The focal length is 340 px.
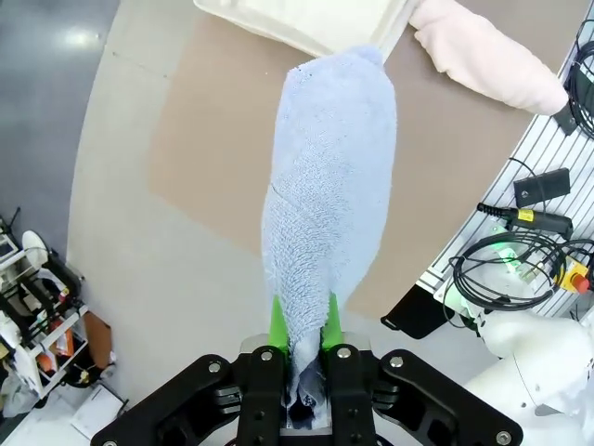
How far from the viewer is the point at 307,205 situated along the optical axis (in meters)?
0.15

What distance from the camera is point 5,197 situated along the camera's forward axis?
2186mm

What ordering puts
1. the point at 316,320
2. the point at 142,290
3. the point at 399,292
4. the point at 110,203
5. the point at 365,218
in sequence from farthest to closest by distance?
the point at 142,290, the point at 110,203, the point at 399,292, the point at 365,218, the point at 316,320

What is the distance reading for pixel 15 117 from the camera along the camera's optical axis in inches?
71.64

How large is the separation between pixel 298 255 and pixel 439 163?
0.46 m

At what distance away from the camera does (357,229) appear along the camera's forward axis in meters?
0.17

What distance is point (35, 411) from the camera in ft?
7.62

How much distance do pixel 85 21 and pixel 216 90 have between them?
65.95 inches

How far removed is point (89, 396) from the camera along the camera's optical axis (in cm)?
269.2

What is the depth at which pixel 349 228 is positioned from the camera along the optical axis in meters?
0.16

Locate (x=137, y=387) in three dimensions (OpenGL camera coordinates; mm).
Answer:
(-1484, -1506, -2669)

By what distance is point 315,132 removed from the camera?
17.0cm

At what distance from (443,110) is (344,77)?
379 mm

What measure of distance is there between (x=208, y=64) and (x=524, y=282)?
2.565ft

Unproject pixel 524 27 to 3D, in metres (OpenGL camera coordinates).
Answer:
(0.375, 0.327, -0.387)

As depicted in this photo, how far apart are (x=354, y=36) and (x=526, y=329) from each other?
55.5 centimetres

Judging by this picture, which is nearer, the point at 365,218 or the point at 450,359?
the point at 365,218

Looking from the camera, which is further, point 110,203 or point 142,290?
point 142,290

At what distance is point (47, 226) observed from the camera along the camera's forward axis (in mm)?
2121

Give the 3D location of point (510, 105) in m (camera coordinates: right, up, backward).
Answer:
(0.325, 0.185, -0.415)

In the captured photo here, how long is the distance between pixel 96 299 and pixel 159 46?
1.90m

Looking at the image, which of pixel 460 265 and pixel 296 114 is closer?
pixel 296 114

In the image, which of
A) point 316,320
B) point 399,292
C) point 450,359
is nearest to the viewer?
point 316,320
